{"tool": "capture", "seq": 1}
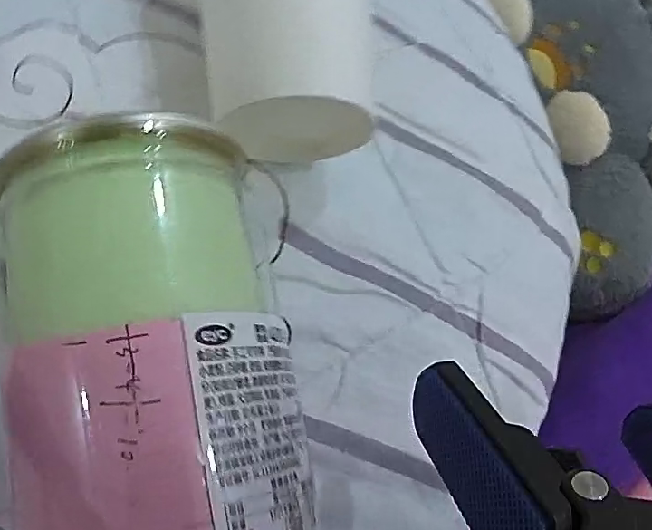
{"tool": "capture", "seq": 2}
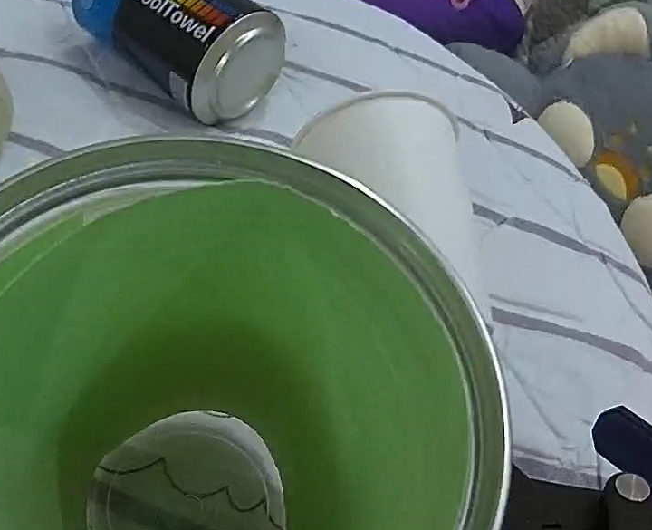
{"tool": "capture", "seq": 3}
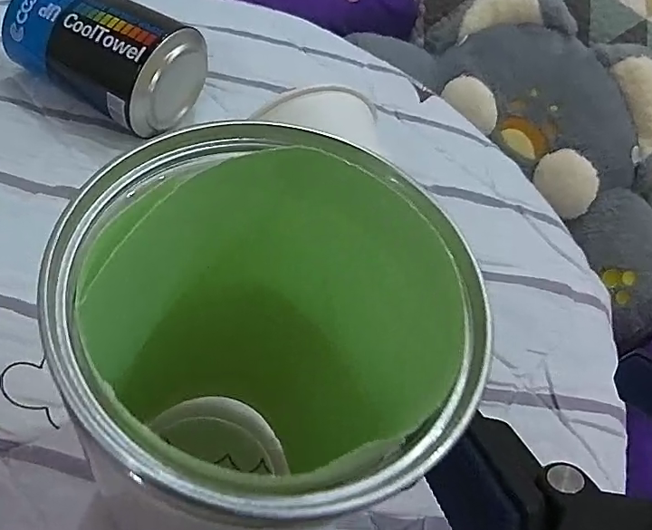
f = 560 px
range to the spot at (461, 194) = 0.32 m
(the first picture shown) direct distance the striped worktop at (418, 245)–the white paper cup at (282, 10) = 0.10 m
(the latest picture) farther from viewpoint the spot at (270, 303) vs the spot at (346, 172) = the spot at (270, 303)
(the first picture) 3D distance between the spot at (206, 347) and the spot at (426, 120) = 0.17 m
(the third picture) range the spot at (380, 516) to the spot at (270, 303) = 0.11 m
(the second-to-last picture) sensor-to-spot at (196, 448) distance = 0.17 m
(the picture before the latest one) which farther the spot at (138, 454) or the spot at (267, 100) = the spot at (267, 100)
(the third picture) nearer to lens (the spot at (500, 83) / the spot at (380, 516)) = the spot at (380, 516)
